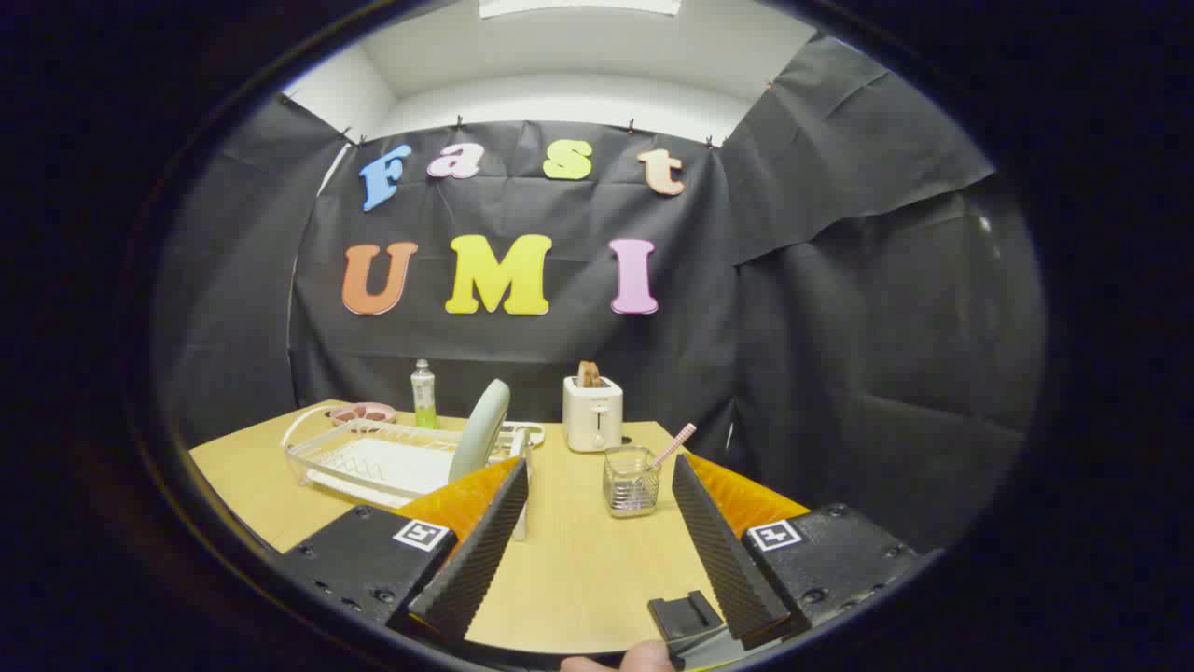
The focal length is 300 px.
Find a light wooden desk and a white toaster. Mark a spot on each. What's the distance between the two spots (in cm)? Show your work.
Light wooden desk: pixel (578, 560), depth ~ 26.5 cm
White toaster: pixel (592, 413), depth ~ 65.2 cm
Offset across the image ~ 11.8 cm
Depth offset = 65.2 - 26.5 = 38.7 cm
Straight-line distance = sqrt(offset across the image**2 + depth offset**2) = sqrt(11.8**2 + 38.7**2) = 40.5 cm
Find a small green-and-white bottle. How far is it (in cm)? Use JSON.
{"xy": [424, 394], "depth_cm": 64.8}
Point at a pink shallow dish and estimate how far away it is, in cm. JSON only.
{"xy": [361, 413], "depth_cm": 63.5}
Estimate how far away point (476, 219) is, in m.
0.912
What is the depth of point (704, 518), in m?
0.090
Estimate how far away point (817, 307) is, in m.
0.670
